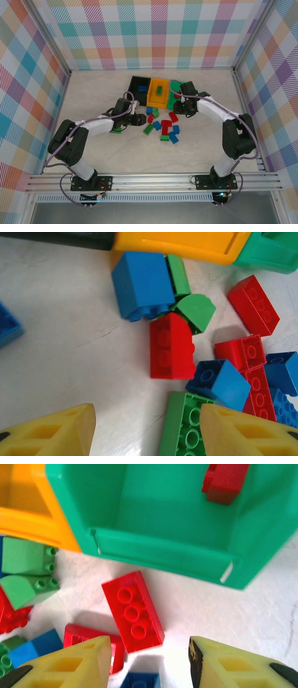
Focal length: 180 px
Which of the two, the green brick located at (184, 433) or pixel (216, 370), is further from the camera? -> pixel (216, 370)
closer one? pixel (283, 435) / pixel (262, 302) -> pixel (283, 435)
From this vantage point, how far off is pixel (74, 371), in millimetres? Leave out the unit. -> 125
